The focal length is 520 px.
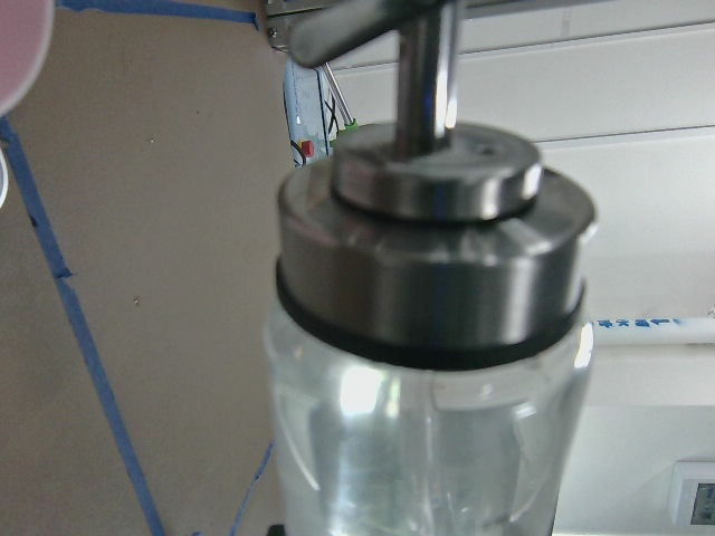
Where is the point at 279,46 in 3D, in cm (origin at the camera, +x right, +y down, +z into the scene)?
(-8.5, -23.7, 55.6)

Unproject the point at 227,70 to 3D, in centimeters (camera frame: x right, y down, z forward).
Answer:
(-11.7, -17.5, 46.2)

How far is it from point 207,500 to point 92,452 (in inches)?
5.58

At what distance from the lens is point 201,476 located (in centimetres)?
38.4

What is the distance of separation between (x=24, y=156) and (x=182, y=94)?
0.540 feet

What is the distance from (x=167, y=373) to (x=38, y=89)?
18.7cm

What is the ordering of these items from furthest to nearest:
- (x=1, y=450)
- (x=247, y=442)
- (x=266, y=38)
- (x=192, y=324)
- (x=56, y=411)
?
(x=266, y=38) → (x=247, y=442) → (x=192, y=324) → (x=56, y=411) → (x=1, y=450)

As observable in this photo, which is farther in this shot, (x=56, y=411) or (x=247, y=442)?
(x=247, y=442)

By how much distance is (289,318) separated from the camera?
0.318 meters

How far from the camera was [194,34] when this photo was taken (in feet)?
1.337

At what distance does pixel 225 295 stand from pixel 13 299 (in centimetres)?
20.8

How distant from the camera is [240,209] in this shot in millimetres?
477

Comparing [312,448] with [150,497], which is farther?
[150,497]

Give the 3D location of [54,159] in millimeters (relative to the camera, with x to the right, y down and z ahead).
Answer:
(-153, -54, 259)

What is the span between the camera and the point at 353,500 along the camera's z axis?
0.233 meters

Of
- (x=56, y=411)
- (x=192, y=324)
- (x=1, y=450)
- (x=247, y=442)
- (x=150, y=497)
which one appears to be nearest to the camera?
(x=1, y=450)

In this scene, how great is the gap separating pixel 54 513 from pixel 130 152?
20.2 cm

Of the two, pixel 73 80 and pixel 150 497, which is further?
pixel 150 497

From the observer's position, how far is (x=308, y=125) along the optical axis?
96.4cm

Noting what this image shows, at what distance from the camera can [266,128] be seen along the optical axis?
1.808 feet

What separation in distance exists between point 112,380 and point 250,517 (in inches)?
9.38

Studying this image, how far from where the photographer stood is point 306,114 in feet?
3.121

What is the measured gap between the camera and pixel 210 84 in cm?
42.9
